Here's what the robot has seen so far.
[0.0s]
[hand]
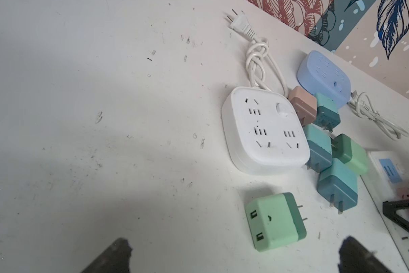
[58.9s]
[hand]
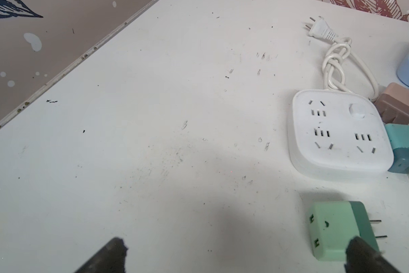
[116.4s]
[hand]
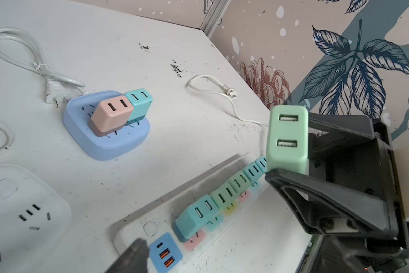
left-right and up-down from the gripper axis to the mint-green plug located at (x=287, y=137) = 0.038 m to the right, 0.009 m up
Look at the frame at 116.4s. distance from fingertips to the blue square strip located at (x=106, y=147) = 0.276 m
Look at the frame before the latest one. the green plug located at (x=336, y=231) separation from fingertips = 0.126 m
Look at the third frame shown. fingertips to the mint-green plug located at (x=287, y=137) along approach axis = 0.069 m
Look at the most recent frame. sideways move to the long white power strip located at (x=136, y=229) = 0.110 m to the left
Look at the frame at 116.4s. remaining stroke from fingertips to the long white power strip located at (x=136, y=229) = 0.121 m
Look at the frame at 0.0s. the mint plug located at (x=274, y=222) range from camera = 0.202 m
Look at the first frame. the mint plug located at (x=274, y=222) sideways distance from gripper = 0.037 m to the right
